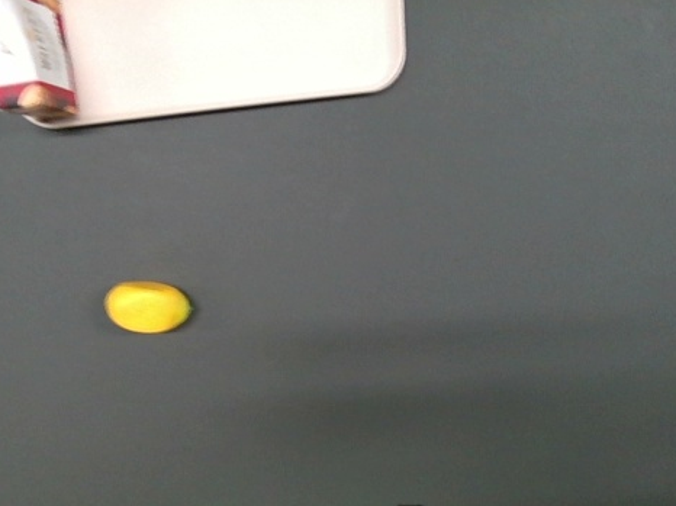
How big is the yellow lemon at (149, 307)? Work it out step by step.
Actual size ≈ 8.8 cm
Edge pixels: (105, 307), (190, 307)
Apparent size = 190 - 105 = 85 px
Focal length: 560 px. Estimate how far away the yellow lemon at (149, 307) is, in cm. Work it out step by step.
Distance = focal length × actual size / apparent size = 560 × 8.8 / 85 = 58.0 cm
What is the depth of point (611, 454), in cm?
66.5
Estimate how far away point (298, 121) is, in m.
0.552
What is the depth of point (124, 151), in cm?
55.6
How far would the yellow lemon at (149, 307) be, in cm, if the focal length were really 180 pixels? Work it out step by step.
Distance = focal length × actual size / apparent size = 180 × 8.8 / 85 = 18.6 cm
